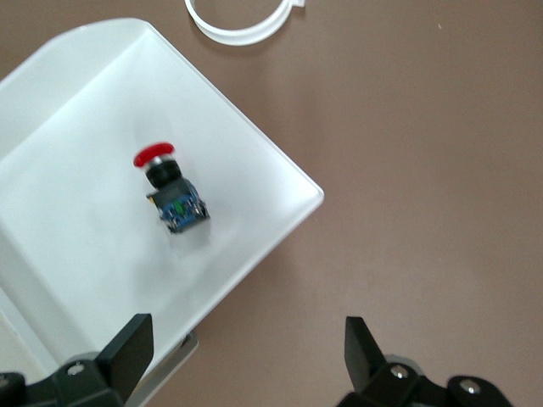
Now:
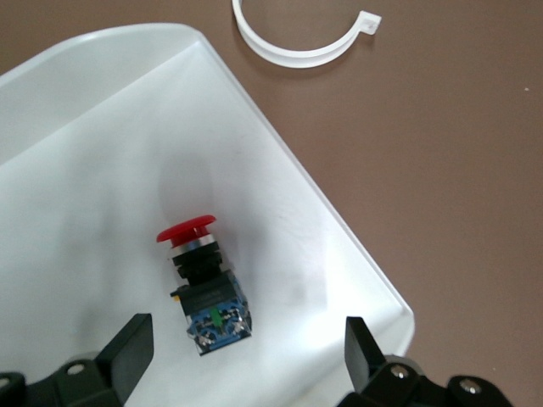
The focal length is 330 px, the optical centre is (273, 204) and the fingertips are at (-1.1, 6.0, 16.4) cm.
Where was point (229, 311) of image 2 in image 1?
[186, 201]
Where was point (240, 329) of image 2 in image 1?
[196, 212]
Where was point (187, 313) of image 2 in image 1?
[159, 207]
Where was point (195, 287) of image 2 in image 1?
[162, 189]
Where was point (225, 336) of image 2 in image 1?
[186, 219]
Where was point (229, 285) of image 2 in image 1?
[184, 183]
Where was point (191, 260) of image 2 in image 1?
[156, 172]
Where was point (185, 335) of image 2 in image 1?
[159, 221]
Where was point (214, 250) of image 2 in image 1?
[172, 164]
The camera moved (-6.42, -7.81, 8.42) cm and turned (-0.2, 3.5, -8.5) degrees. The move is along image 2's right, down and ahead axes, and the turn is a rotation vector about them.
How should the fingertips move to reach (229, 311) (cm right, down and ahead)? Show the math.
Same point in image 1: (186, 201)
Lens distortion: small
With the camera's turn undone = (186, 201) rotated by (0.2, -3.5, 8.5) degrees = (166, 185)
Disparity in y = 185 - 311 = -126 px
Pixels from centre = 185 - 204 = -19 px
Depth = (focal length * move down - pixels from centre * move ahead) / disparity = (330 * (-7.81) - (-19) * 8.42) / (-126) = (-2577.3 - (-159.98)) / (-126) = -2417.32 / (-126) = 19.2 cm
Right of the camera = (x - centre x) * depth / focal length = (229 - 273) * 19.2 / 330 = -2.6 cm
Down from the camera = (y - centre y) * depth / focal length = (311 - 204) * 19.2 / 330 = 6.2 cm
Offset = (right, down, depth) - fingertips = (-2.6, 6.2, 19.2) - (-1.1, 6.0, 16.4) = (-1.5, 0.2, 2.8) cm
Between the fingers? no
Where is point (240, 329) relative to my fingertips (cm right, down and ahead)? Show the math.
Same point in image 1: (196, 212)
Lens distortion: small
With the camera's turn undone = (196, 212) rotated by (0.2, -3.5, 8.5) degrees = (174, 198)
Disparity in y = 198 - 329 = -131 px
Pixels from centre = 198 - 204 = -6 px
Depth = (focal length * move down - pixels from centre * move ahead) / disparity = (330 * (-7.81) - (-6) * 8.42) / (-131) = (-2577.3 - (-50.52)) / (-131) = -2526.78 / (-131) = 19.3 cm
Right of the camera = (x - centre x) * depth / focal length = (240 - 273) * 19.3 / 330 = -1.9 cm
Down from the camera = (y - centre y) * depth / focal length = (329 - 204) * 19.3 / 330 = 7.3 cm
Offset = (right, down, depth) - fingertips = (-1.9, 7.3, 19.3) - (-1.1, 6.0, 16.4) = (-0.8, 1.3, 2.9) cm
Between the fingers? no
